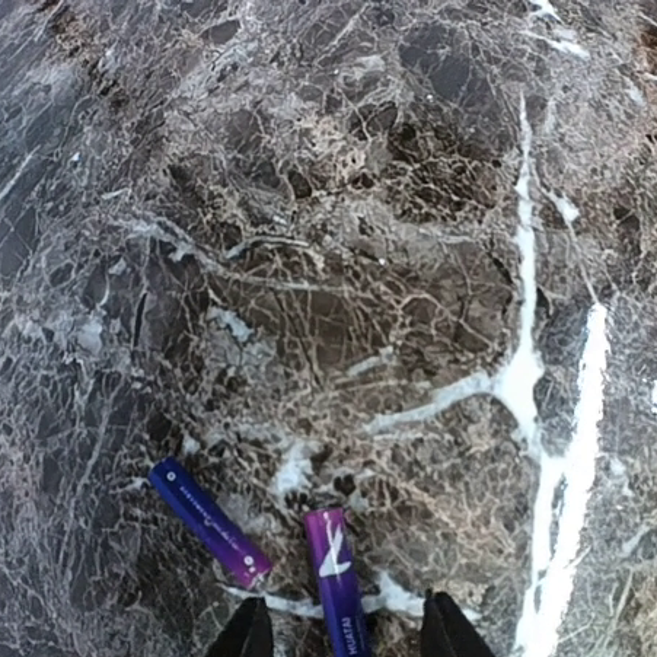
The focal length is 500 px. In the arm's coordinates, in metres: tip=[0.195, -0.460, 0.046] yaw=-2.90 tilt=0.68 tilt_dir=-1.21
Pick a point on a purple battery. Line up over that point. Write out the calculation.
Purple battery: pixel (327, 532)
Going straight down, the gripper lands at: (357, 588)
Gap right in the picture ≈ -0.008 m
Gap up in the picture ≈ 0.015 m
Picture right, in the arm's axes = (cos(yaw), sin(yaw)) = (cos(-2.90), sin(-2.90)) = (-0.971, -0.239)
Picture up, in the arm's axes = (-sin(yaw), cos(yaw)) = (0.239, -0.971)
Move = gap right · picture right + gap up · picture up = -0.008 · (-0.971, -0.239) + 0.015 · (0.239, -0.971) = (0.011, -0.013) m
New position = tip + move = (0.195, -0.460) + (0.011, -0.013) = (0.206, -0.473) m
Length of the move = √(0.011² + (-0.013)²) = 0.017 m
Lined up already (within 0.02 m)? 0.017 < 0.02, so yes
